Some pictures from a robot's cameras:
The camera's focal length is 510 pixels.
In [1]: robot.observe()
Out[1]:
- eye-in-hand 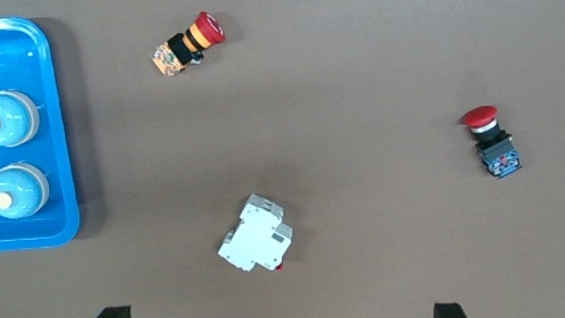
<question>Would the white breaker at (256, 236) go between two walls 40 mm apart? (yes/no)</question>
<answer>no</answer>
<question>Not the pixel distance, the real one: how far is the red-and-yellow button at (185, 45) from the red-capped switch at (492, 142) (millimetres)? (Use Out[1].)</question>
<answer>356 mm</answer>
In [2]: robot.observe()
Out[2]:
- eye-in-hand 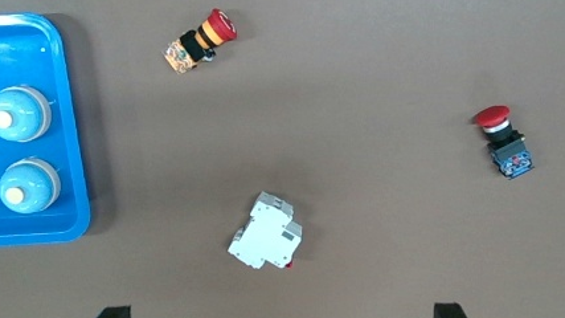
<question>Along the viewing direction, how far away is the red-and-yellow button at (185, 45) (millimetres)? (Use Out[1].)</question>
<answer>553 mm</answer>
